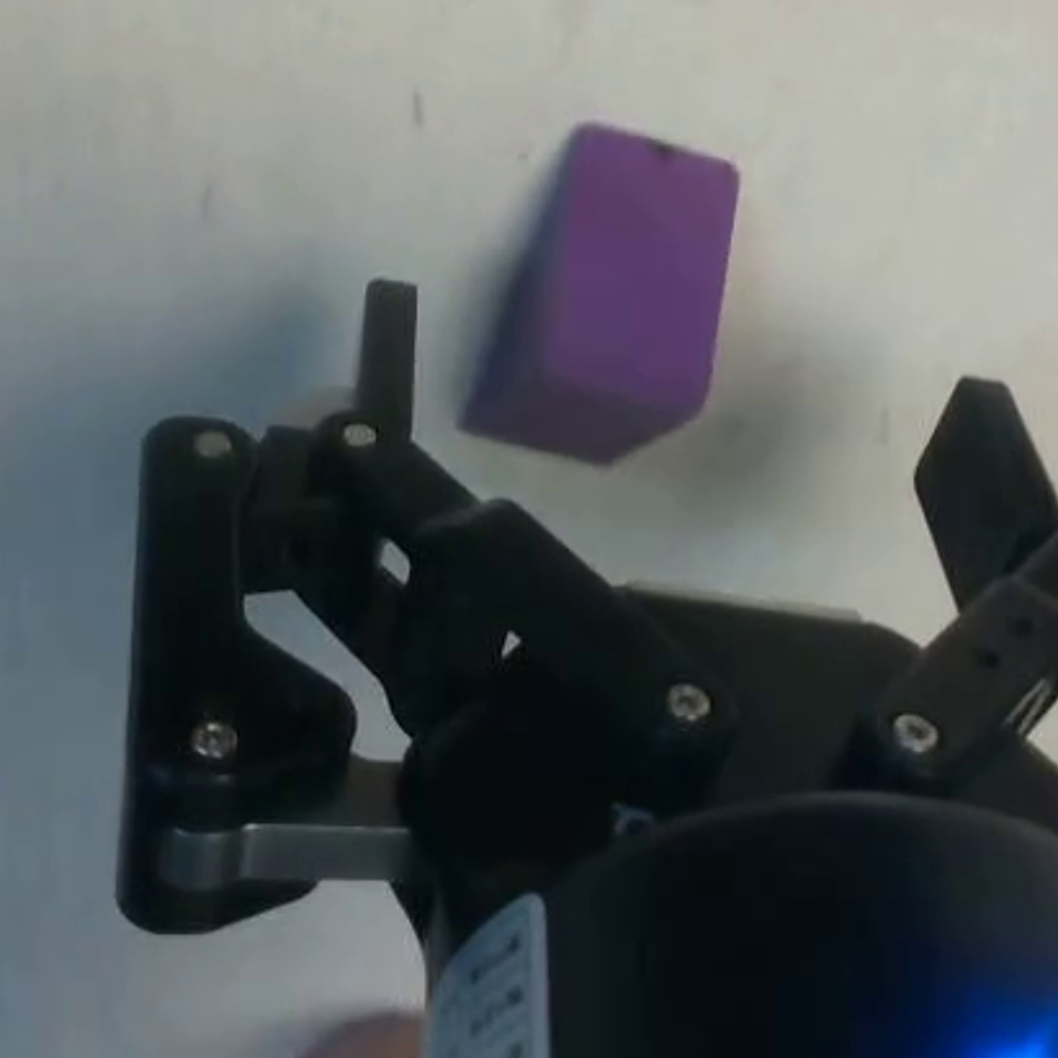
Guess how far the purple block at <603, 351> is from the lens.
242 mm
